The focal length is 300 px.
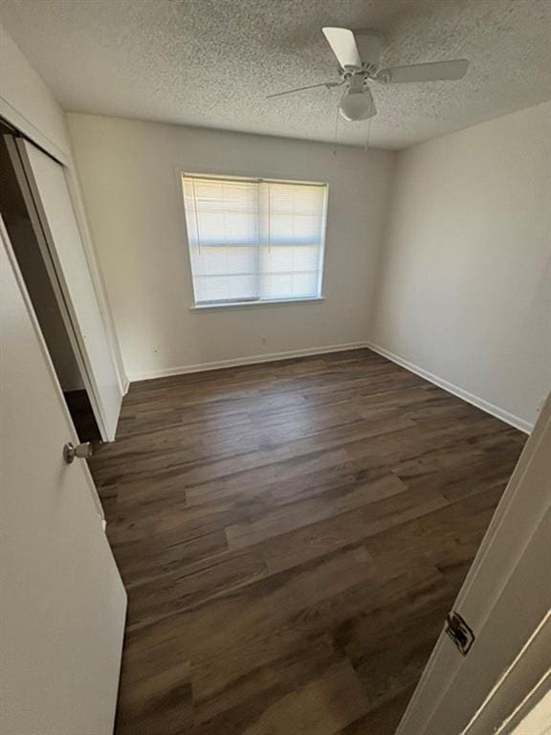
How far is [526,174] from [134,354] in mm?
3972

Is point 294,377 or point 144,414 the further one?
point 294,377

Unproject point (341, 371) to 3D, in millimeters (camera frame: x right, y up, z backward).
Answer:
(821, -53, -3650)

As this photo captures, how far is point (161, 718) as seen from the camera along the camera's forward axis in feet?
3.42

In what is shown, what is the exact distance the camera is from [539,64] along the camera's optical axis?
1.71 metres

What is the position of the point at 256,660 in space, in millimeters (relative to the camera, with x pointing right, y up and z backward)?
(-75, -1171, -1181)

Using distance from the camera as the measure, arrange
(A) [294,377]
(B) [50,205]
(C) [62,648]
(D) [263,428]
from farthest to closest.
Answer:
(A) [294,377] > (D) [263,428] > (B) [50,205] > (C) [62,648]

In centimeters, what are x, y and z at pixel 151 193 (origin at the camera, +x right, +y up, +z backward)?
(-119, 166, -283)

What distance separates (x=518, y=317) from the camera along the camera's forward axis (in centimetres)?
255

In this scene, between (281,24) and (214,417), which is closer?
(281,24)

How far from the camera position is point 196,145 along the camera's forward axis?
2.82m

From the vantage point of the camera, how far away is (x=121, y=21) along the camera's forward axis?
4.60 feet

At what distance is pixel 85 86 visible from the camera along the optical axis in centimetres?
200

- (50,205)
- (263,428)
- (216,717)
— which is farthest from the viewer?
(263,428)

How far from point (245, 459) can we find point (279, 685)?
4.09ft

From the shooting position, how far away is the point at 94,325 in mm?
2432

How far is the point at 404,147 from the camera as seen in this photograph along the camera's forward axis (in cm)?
338

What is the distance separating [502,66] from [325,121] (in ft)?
4.24

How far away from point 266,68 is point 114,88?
109 cm

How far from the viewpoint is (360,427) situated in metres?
2.61

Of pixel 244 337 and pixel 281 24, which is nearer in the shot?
pixel 281 24

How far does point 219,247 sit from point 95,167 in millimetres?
1255

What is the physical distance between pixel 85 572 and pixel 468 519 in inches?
77.5
